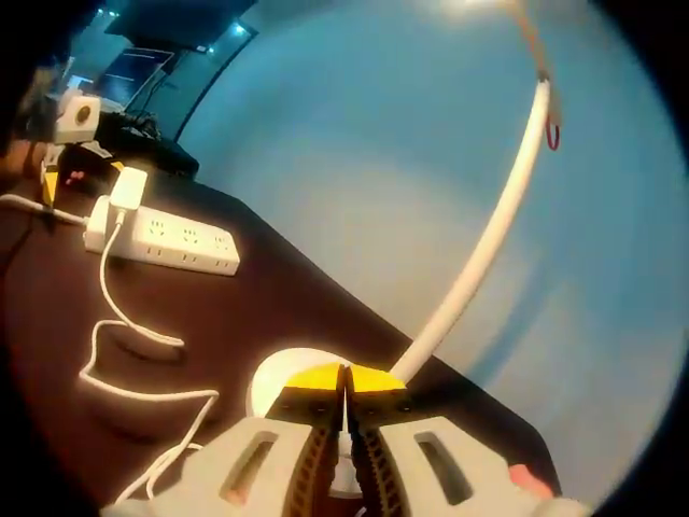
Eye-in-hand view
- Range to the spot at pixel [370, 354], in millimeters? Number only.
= 292
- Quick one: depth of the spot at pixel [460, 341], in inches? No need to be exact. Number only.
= 15
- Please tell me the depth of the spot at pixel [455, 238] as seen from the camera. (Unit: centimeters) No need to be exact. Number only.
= 42
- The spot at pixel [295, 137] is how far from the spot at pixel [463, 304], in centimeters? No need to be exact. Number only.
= 77
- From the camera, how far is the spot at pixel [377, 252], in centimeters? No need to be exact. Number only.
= 50
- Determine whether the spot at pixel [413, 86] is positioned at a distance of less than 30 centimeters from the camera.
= Nope
